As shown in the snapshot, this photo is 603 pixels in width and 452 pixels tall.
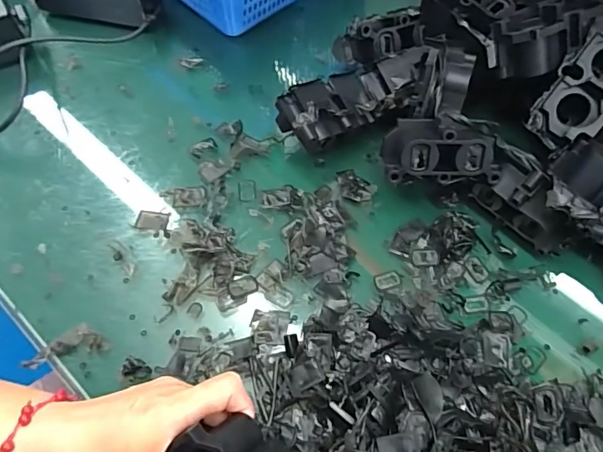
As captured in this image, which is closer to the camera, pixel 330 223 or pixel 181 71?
pixel 330 223

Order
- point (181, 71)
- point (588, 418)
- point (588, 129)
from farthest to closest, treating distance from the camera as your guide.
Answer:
point (181, 71) > point (588, 129) > point (588, 418)

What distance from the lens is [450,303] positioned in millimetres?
387

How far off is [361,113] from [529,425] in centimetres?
30.3

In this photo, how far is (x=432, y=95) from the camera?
0.405 m

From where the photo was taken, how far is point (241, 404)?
27.1 centimetres

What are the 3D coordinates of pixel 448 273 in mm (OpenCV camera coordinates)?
(131, 42, 403)

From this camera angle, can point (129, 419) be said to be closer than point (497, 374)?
Yes

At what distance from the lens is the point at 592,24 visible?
1.263 feet

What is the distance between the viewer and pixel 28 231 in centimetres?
42.6

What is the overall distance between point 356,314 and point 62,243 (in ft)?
0.855

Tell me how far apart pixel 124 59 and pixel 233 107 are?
14.6 centimetres

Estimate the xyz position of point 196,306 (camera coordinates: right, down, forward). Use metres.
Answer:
(-0.085, 0.066, 0.386)

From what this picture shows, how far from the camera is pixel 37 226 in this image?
1.403 feet

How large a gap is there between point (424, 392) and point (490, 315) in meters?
0.102

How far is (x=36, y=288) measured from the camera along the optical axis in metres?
0.396

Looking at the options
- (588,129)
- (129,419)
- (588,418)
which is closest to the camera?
(129,419)

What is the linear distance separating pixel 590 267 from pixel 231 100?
39.5cm

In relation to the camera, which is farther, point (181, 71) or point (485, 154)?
point (181, 71)

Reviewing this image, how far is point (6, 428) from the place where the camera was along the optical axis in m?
0.265

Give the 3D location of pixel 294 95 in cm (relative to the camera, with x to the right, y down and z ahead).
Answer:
(-0.6, -11.7, 42.1)

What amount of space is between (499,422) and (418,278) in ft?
0.425

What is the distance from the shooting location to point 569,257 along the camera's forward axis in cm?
40.9
